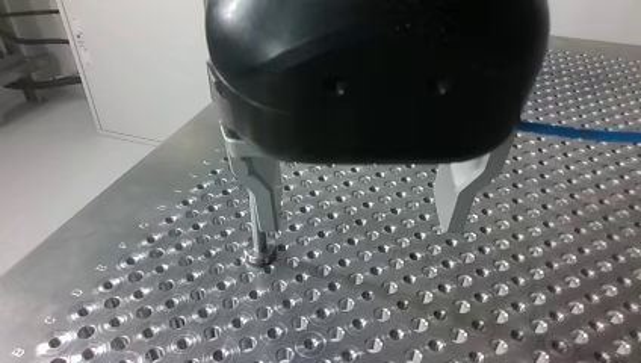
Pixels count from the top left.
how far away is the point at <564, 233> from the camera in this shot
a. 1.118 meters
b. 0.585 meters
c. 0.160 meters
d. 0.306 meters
d

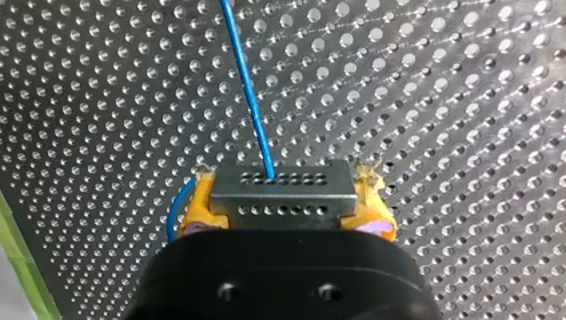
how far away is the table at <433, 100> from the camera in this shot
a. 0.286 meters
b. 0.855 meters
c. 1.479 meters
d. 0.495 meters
a

